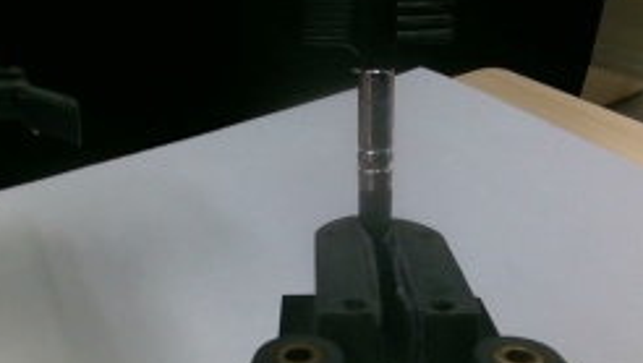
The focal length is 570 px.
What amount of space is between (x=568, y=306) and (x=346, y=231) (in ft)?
0.829

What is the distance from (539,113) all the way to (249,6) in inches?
18.69

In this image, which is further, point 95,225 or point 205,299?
point 95,225

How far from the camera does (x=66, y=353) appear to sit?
31.6cm

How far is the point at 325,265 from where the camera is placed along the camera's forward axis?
88 mm

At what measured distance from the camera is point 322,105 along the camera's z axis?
57.9 cm

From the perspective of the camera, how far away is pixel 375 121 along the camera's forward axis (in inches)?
3.77

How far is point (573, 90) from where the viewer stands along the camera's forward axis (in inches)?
52.53

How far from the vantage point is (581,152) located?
0.448 m

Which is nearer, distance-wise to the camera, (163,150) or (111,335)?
(111,335)

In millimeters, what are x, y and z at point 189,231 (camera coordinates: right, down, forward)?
(-96, 37, 411)

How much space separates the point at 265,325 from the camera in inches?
12.59

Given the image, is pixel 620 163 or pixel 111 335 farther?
pixel 620 163

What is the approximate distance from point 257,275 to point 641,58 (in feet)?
5.020

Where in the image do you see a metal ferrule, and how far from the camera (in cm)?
(372, 165), 9.8 cm

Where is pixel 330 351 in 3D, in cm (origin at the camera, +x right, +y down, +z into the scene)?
(0.1, 2.1, 6.9)

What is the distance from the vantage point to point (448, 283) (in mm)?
82

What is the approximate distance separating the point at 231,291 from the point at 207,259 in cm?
4.0
